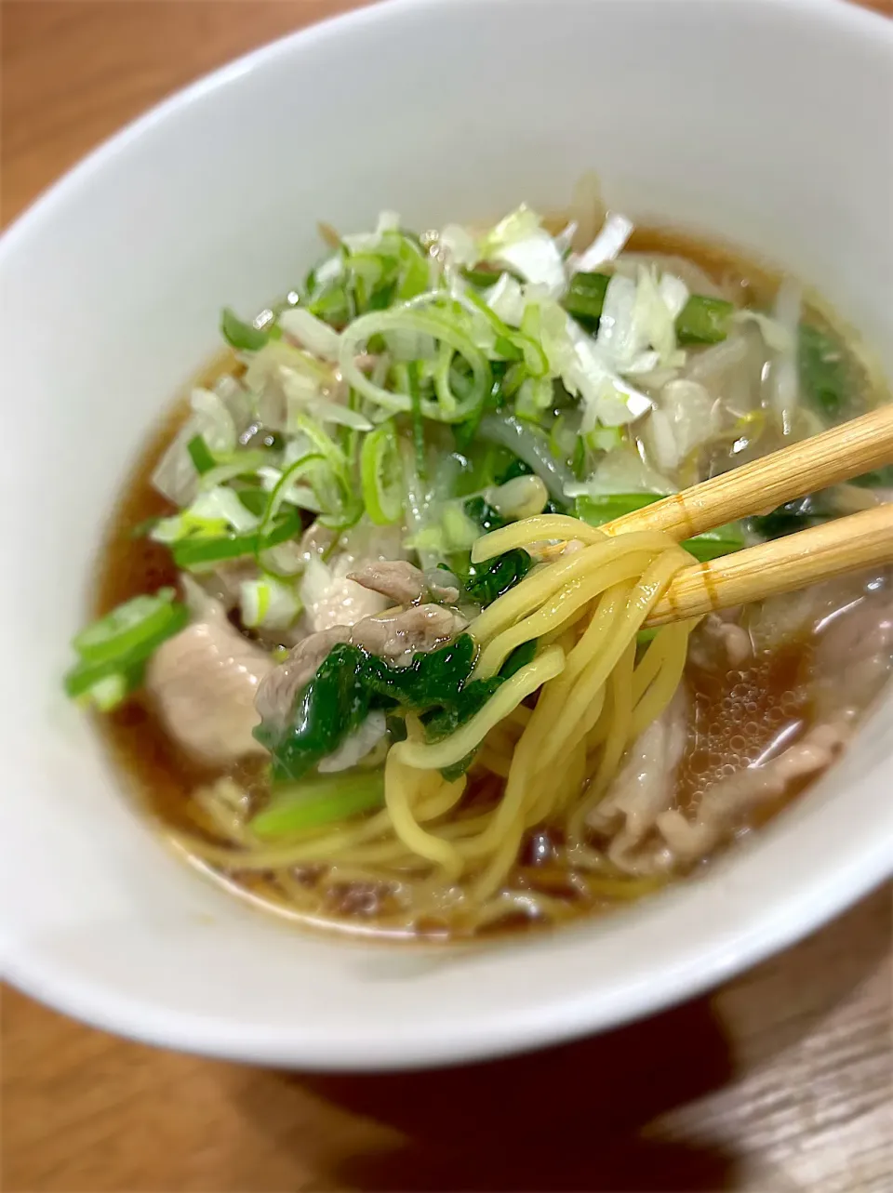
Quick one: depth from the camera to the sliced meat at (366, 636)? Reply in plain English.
Along the camera's viewing axis, the sliced meat at (366, 636) is 214 mm out.

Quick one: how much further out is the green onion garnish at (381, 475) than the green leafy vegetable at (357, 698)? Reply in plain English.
The difference in camera distance, the green onion garnish at (381, 475) minus the green leafy vegetable at (357, 698), is 46 mm.

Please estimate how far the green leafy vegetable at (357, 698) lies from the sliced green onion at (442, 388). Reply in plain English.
Going straight from the green leafy vegetable at (357, 698) to the sliced green onion at (442, 388) covers 74 mm.

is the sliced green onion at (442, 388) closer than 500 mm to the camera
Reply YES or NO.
YES.

